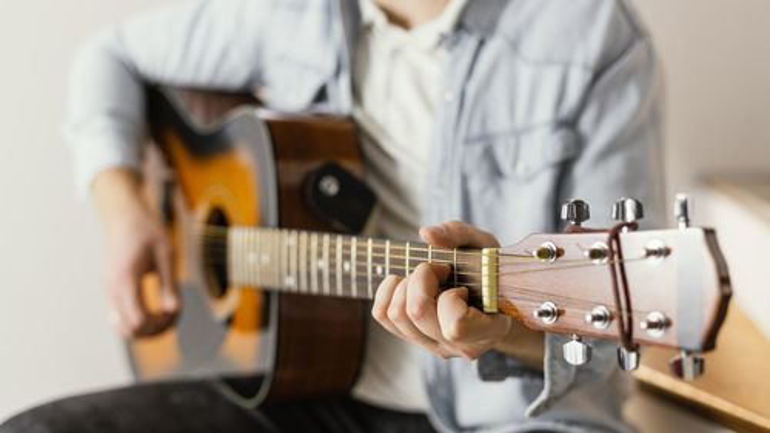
Query: For the guitar neck seen at (331, 261), is its width over 0.02 m?
Result: yep
